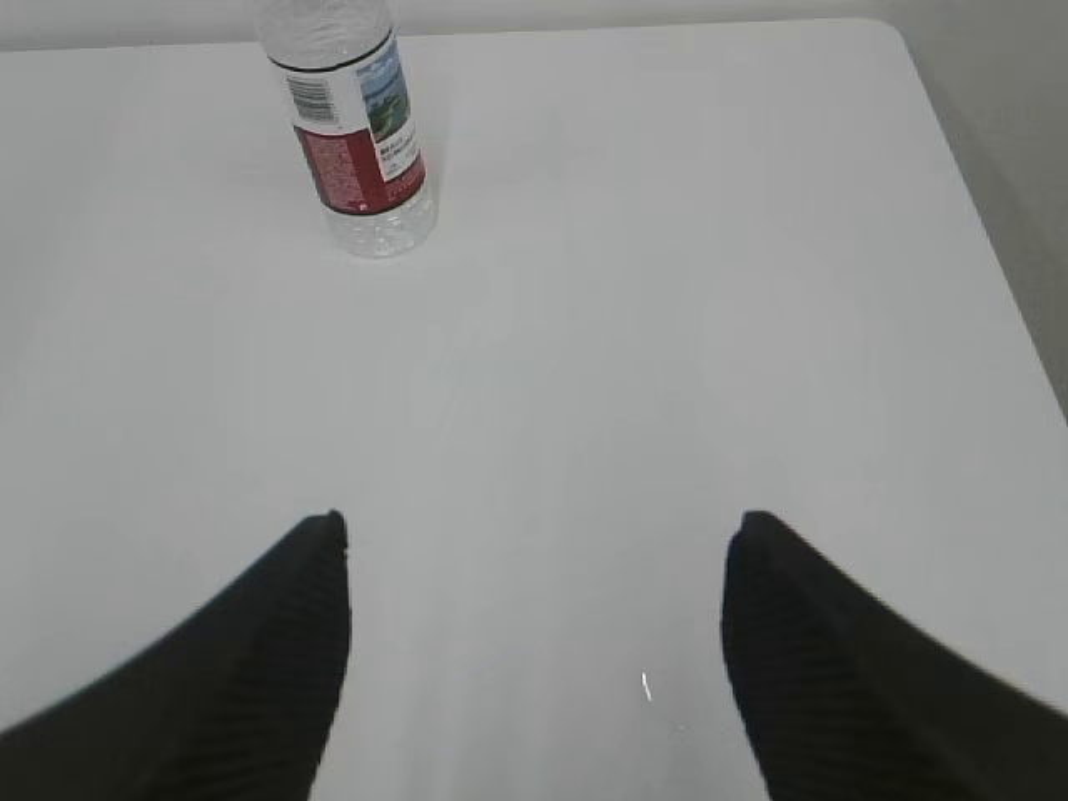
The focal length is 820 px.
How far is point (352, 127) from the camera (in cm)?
41.0
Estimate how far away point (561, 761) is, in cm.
30.7
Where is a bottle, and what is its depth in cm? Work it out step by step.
Pixel: (331, 49)
Edges: (298, 135), (410, 107)
Span in the image = √((410 - 298)² + (135 - 107)²) = 115 px
Real span ≈ 5.8 cm
Distance from the camera = focal length × real span / span in the image = 820 × 5.8 / 115 = 41.4 cm
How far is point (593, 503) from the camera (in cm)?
37.2
